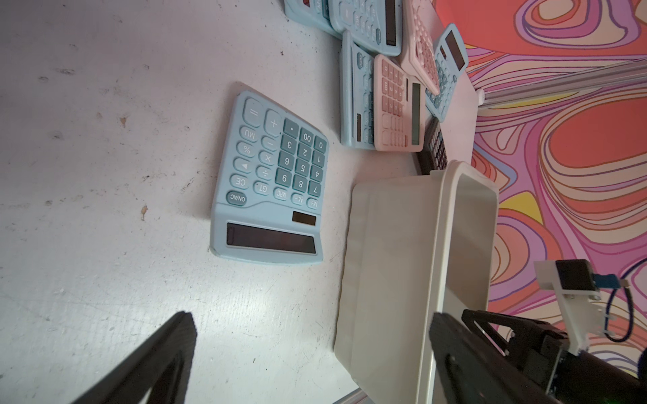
Query: Estimate the camera's range to the box at (384,261). I need it in cm.
Result: 26.7
Query: How much distance separates the camera from the light-blue calculator at (270,175), in cm?
Result: 21.8
Query: Please report the distance between the lens and the spot at (139,237). I need it in cm.
Result: 17.2
